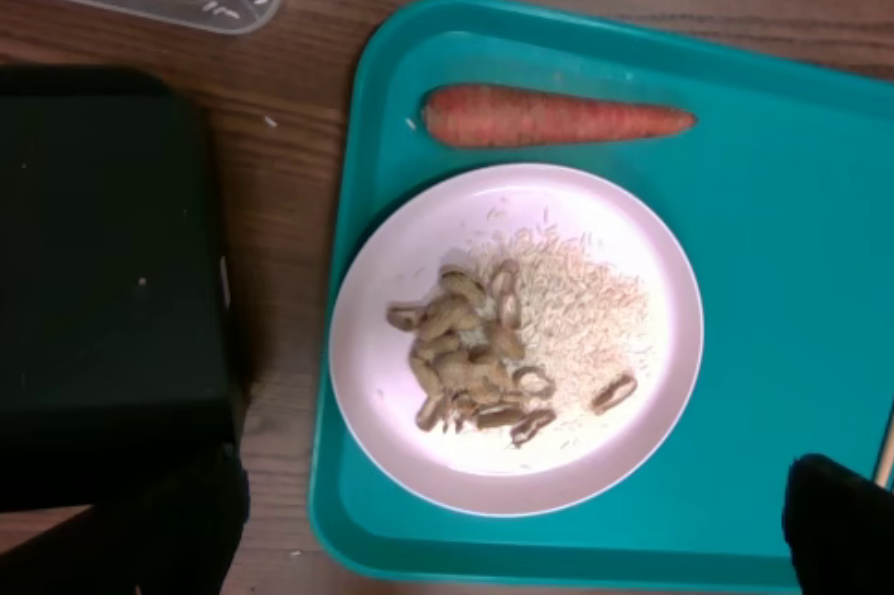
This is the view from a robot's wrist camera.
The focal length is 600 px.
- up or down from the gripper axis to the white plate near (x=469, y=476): down
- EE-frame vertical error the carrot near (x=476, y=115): up: 1.7 centimetres
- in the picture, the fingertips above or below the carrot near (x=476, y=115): below
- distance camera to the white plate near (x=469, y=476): 32.3 centimetres
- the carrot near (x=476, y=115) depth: 25.9 centimetres
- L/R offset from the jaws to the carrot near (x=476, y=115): left: 1.8 centimetres
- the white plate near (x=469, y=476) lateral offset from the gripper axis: left: 2.6 centimetres
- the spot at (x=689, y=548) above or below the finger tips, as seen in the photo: below
